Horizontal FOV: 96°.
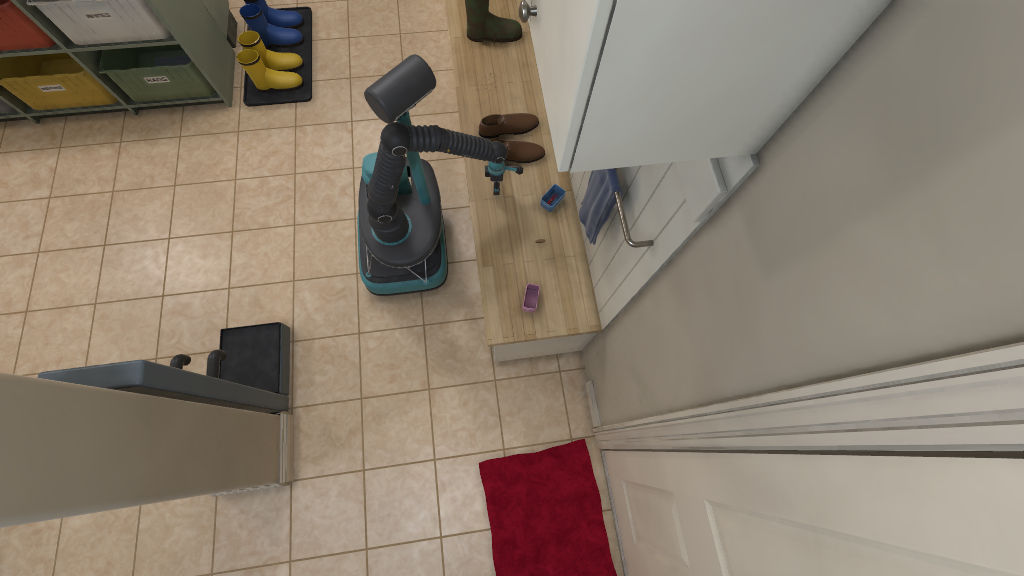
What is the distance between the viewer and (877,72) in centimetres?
52.5

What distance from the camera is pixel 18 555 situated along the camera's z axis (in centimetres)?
190.1

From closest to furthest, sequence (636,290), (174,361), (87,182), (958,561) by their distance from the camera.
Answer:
(958,561), (636,290), (174,361), (87,182)

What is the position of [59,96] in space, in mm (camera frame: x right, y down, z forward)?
(-2382, -1008, 2441)

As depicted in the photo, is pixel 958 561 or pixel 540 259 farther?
pixel 540 259

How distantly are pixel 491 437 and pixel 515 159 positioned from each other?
1.248 metres

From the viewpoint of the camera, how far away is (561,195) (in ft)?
6.467

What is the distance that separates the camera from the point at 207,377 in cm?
152.9

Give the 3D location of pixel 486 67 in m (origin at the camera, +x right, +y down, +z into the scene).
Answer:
(-0.120, -1.041, 2.190)

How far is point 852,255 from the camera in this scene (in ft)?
1.937

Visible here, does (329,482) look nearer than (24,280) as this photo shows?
Yes

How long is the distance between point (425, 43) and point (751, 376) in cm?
278.8

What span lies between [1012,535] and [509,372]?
1.845m

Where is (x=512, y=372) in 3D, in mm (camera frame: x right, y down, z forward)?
(2, 404, 2217)

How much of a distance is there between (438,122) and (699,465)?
225.5cm

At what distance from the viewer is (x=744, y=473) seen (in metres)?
0.919

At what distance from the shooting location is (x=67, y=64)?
2610mm

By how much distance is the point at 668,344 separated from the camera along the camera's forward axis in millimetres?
1206

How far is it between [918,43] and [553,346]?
66.43 inches

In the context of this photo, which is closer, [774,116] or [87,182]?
[774,116]

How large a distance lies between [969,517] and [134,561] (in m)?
2.635

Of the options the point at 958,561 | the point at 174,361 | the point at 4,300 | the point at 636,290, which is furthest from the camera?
the point at 4,300

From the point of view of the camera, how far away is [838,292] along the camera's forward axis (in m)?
0.620
